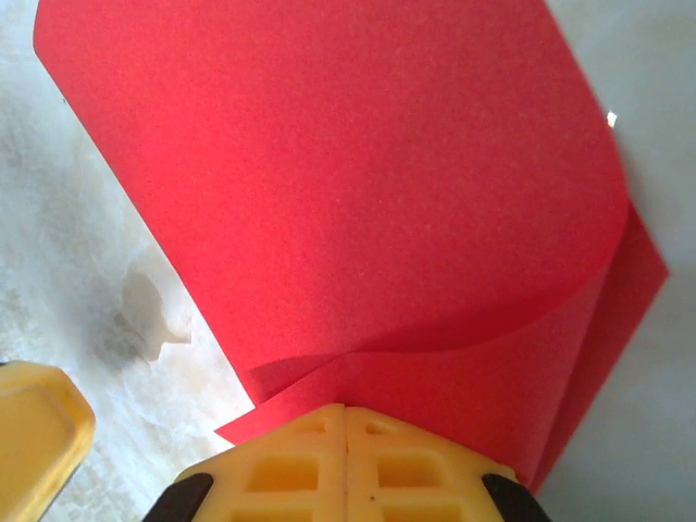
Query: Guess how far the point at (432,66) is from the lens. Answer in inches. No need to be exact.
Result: Around 2 inches
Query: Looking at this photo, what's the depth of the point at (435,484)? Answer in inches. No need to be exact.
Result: Around 3 inches
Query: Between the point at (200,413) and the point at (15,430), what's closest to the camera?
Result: The point at (15,430)
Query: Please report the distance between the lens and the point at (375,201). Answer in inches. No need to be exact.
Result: Around 3 inches
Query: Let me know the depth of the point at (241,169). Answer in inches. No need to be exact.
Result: Around 3 inches
